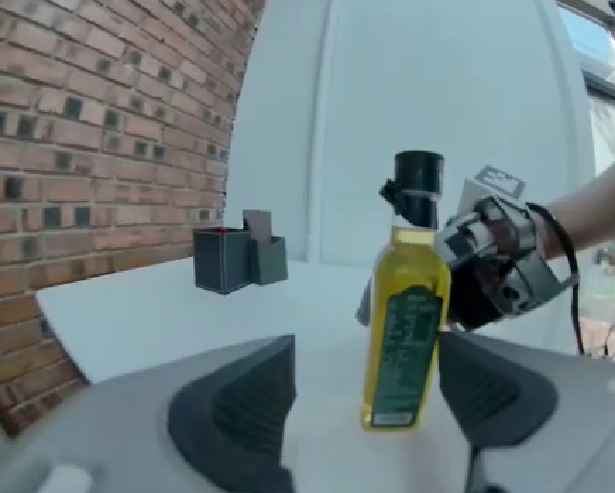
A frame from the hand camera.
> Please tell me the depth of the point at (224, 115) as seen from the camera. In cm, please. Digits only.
73
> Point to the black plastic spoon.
can't see any black plastic spoon
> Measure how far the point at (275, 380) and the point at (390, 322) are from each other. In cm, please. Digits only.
7
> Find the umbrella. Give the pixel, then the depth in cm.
no umbrella in view
